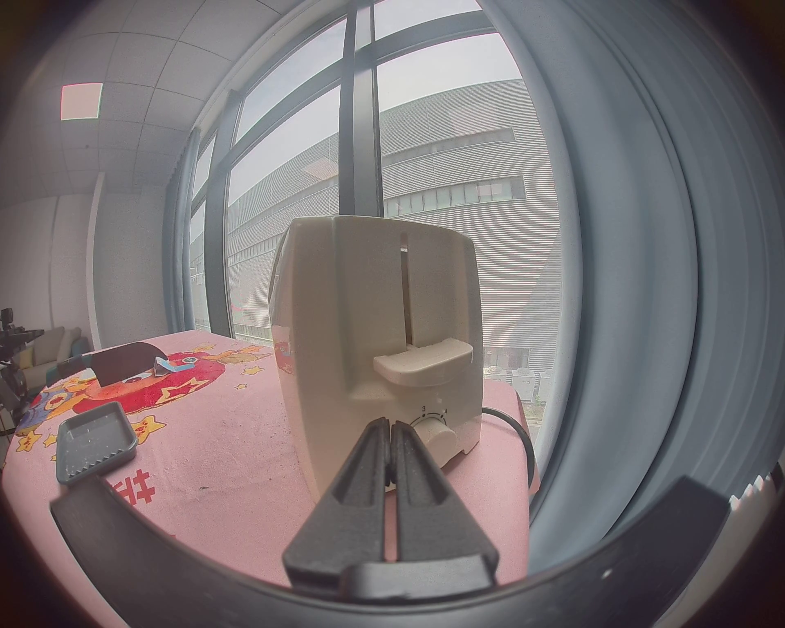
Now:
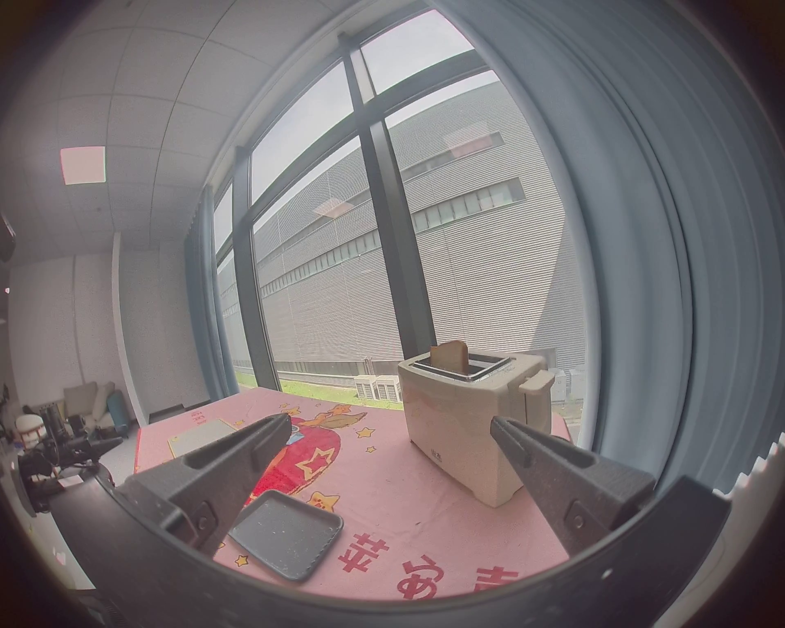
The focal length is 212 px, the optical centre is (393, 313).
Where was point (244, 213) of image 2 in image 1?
[222, 158]
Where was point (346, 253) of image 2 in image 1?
[307, 195]
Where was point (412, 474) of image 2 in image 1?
[257, 422]
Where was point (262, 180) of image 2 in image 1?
[245, 125]
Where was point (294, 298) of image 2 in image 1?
[254, 245]
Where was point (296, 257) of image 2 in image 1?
[261, 201]
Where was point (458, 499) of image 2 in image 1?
[280, 473]
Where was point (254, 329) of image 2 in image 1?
[214, 279]
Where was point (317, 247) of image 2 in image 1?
[282, 190]
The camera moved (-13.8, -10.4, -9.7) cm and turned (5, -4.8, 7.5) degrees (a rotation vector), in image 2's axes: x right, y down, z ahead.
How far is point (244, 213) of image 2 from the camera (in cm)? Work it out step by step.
Same point in image 1: (222, 158)
Lens distortion: too large to triangulate
Depth by eye: about 154.6 cm
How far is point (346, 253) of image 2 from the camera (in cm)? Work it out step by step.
Same point in image 1: (307, 195)
Lens distortion: too large to triangulate
Depth by eye: about 97.4 cm
